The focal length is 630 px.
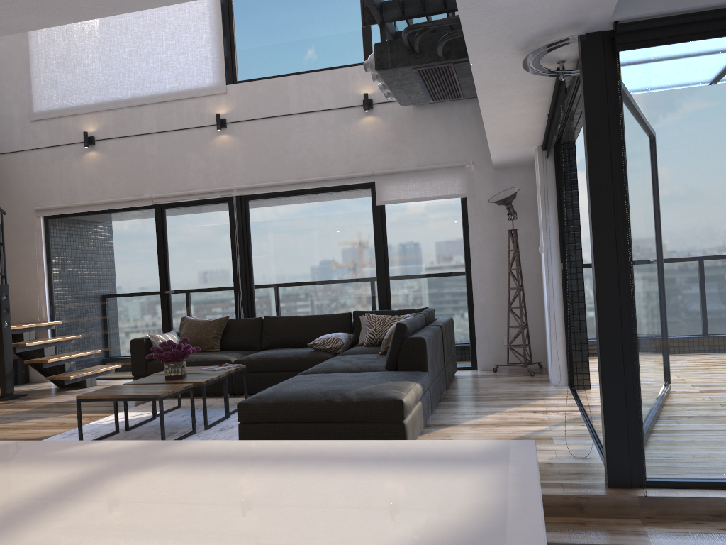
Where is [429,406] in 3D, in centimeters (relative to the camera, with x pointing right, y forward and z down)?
(45, 429, 85)

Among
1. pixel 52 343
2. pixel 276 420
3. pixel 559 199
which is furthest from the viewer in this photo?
pixel 52 343

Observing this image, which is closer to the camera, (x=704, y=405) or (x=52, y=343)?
(x=704, y=405)

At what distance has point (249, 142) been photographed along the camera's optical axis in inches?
278

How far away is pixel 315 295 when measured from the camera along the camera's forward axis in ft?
22.9

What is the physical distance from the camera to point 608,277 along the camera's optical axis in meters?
2.82

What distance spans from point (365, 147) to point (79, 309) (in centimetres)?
404

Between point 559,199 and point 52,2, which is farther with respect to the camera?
point 559,199

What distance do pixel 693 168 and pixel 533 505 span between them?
96.2 inches

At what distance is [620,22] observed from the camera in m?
2.72

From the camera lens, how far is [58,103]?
7.62m

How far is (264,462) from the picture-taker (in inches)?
42.8

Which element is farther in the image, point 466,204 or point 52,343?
point 52,343

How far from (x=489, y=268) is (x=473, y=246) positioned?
281mm

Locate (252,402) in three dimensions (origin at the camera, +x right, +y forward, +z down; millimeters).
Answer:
(-641, 3658, 701)

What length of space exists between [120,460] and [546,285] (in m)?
4.68

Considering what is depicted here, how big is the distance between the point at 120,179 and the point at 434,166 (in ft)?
12.2

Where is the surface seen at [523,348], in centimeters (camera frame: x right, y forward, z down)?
(154, 604, 64)

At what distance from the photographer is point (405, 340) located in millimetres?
4448

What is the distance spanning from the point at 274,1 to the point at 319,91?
1.19 m

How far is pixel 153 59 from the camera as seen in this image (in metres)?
7.31

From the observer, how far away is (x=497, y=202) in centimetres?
605

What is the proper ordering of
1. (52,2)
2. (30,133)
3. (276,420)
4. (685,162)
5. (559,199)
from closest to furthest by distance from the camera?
1. (52,2)
2. (685,162)
3. (276,420)
4. (559,199)
5. (30,133)
